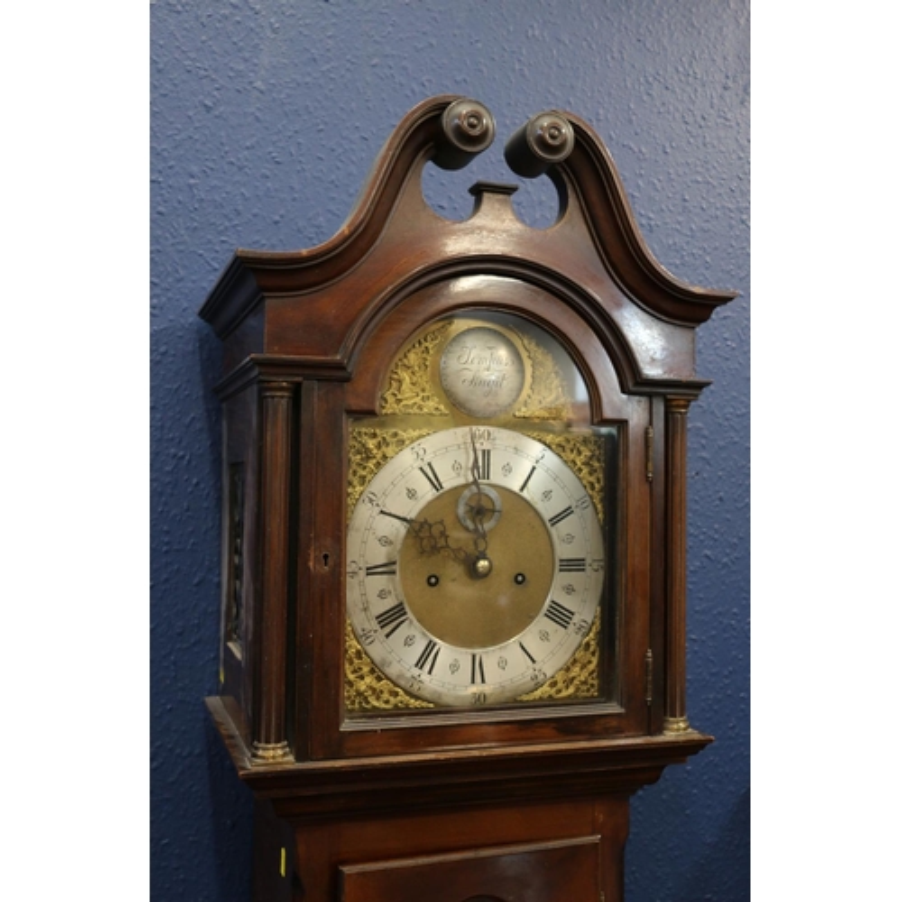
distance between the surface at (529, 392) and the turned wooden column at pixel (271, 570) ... 1 ft
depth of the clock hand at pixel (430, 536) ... 6 ft
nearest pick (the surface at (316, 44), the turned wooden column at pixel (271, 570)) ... the turned wooden column at pixel (271, 570)
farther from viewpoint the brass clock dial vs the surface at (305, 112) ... the surface at (305, 112)
